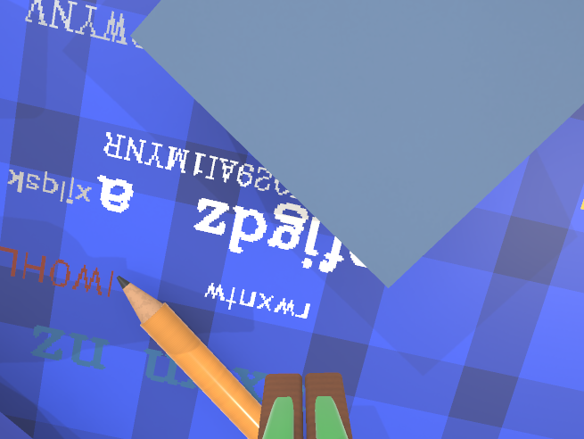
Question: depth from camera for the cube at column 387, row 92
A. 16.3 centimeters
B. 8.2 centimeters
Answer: B. 8.2 centimeters

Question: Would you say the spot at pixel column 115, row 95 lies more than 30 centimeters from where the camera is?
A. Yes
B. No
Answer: B. No

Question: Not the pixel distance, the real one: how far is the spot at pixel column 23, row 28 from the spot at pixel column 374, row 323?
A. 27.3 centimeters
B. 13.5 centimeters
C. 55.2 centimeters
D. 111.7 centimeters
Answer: B. 13.5 centimeters

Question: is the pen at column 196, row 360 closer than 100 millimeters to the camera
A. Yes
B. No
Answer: B. No

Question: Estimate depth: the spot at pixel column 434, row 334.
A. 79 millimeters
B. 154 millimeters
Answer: B. 154 millimeters

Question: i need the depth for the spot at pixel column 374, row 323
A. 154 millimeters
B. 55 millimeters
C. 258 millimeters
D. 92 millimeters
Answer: A. 154 millimeters

